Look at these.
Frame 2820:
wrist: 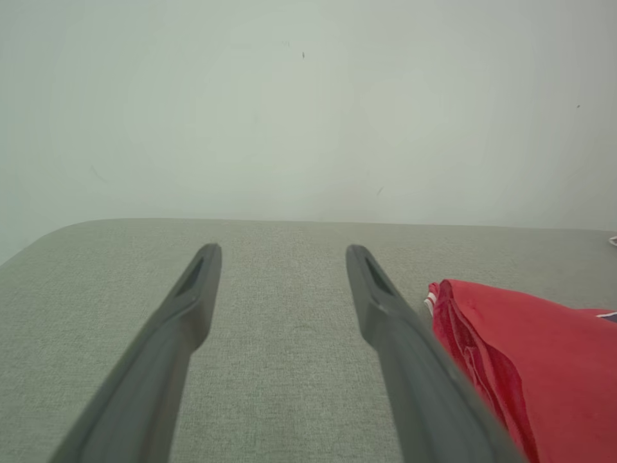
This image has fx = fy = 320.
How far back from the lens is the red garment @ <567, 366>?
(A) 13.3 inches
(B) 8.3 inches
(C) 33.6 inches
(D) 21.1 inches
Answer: B
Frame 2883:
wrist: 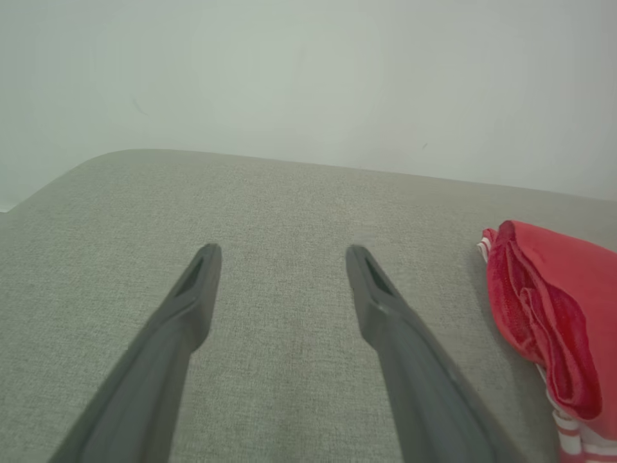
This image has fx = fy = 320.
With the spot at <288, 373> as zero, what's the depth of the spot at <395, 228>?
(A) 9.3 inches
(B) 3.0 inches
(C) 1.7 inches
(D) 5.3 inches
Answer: D
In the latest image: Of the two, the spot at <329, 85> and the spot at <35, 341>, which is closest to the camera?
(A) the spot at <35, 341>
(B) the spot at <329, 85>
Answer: A
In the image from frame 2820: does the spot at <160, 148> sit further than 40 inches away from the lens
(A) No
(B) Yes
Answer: A
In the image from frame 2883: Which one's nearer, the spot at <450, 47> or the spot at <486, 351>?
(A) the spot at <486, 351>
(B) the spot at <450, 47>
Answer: A
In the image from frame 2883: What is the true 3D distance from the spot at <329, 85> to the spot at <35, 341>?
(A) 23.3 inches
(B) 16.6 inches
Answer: A
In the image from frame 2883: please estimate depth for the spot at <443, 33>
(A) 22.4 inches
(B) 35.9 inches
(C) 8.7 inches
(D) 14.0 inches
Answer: A
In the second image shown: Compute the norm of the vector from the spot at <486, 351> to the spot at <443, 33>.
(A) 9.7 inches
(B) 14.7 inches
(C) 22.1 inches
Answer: C
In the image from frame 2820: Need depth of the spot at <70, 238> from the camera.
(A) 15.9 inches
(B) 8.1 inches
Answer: A
